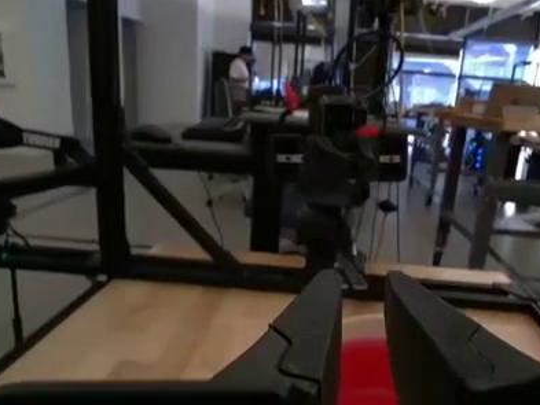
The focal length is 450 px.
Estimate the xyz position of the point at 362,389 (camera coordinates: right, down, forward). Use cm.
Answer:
(7.7, 15.5, 36.1)

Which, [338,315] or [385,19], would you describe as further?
[385,19]

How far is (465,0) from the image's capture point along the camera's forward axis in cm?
495.9

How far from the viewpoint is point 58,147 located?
1.007 m

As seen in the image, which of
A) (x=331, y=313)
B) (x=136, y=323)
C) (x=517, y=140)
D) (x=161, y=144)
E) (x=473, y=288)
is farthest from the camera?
(x=517, y=140)

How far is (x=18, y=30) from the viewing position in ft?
18.145

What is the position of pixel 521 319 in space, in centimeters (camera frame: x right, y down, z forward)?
(42.0, 19.5, 70.1)

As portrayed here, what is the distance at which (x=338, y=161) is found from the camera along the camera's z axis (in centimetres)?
54.6

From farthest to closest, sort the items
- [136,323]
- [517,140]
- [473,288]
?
[517,140] > [473,288] > [136,323]

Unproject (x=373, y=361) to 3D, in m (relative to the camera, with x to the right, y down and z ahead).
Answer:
(0.086, 0.132, 0.360)

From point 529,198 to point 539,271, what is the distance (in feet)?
3.592

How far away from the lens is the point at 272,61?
5.278 meters

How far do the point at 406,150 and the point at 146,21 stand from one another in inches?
232.77

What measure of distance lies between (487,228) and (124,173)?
206.9 cm

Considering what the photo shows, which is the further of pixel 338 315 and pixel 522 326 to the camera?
pixel 522 326

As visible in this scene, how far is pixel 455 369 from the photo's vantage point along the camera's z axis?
0.193ft

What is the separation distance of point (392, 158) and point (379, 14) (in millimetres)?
883

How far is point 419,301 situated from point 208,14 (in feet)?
20.335

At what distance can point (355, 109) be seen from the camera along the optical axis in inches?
23.81

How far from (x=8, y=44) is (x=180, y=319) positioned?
591.1 cm

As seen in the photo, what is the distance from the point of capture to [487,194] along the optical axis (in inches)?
88.01

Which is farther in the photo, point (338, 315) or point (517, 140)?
point (517, 140)

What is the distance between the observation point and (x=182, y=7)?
18.784ft
